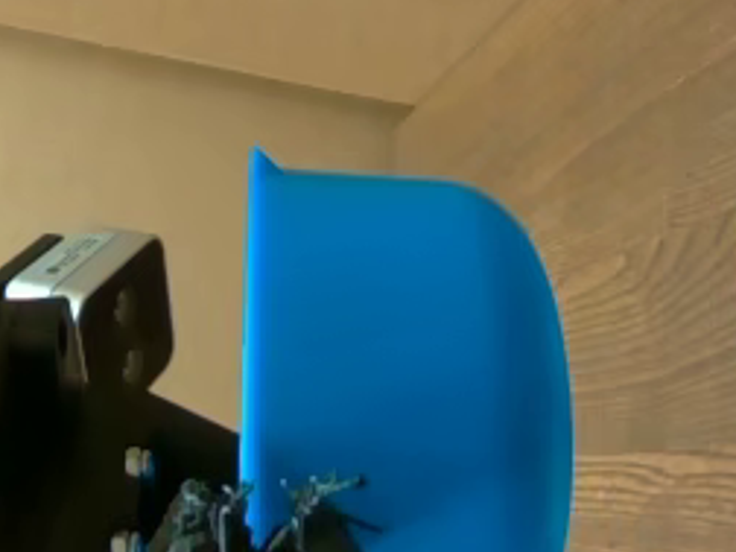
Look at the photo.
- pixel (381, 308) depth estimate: 12.4 cm
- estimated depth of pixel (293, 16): 80.1 cm
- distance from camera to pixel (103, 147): 89.9 cm
